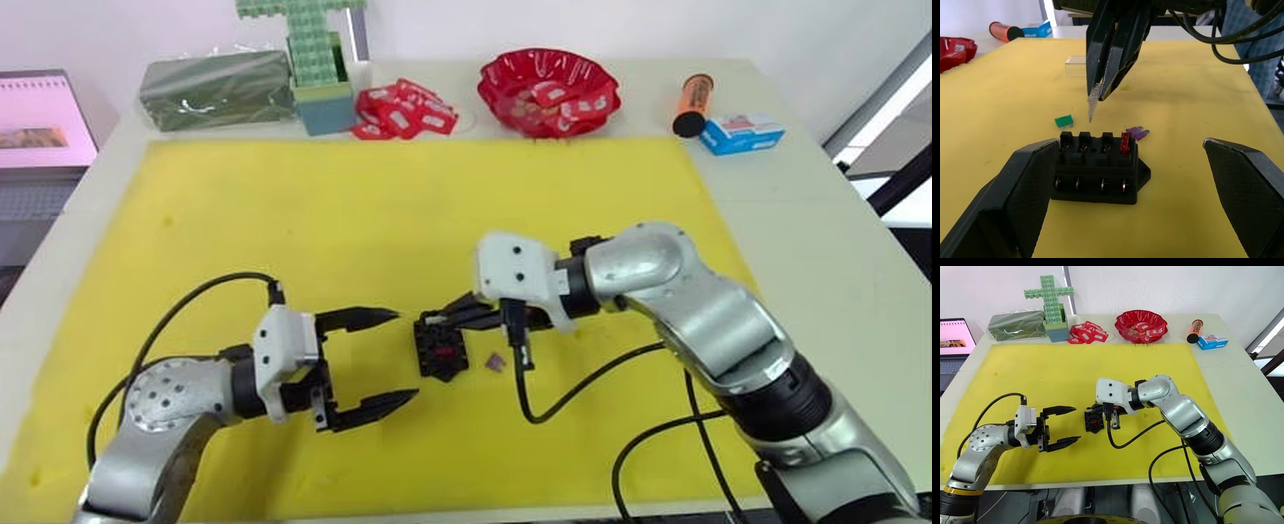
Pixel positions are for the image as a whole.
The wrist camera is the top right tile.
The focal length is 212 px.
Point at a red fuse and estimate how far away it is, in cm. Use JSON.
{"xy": [1125, 143], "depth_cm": 14.9}
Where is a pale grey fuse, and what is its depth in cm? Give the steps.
Location: (1091, 105)
Endpoints: (1088, 116), (1097, 83)
Span in the image = √((1097 − 1088)² + (116 − 83)²) = 34 px
Actual span ≈ 2.0 cm
Depth = focal length × actual span ÷ span in the image = 212 × 2.0 ÷ 34 = 12.5 cm
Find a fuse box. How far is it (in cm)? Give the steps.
Location: (1098, 168)
Endpoints: (1099, 202), (1104, 132)
Span in the image = √((1104 − 1099)² + (202 − 132)²) = 70 px
Actual span ≈ 5.1 cm
Depth = focal length × actual span ÷ span in the image = 212 × 5.1 ÷ 70 = 15.4 cm
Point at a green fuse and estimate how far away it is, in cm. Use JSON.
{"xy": [1064, 121], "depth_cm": 23.1}
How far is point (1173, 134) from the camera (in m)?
0.200
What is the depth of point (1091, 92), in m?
0.119
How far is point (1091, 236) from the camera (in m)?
0.126
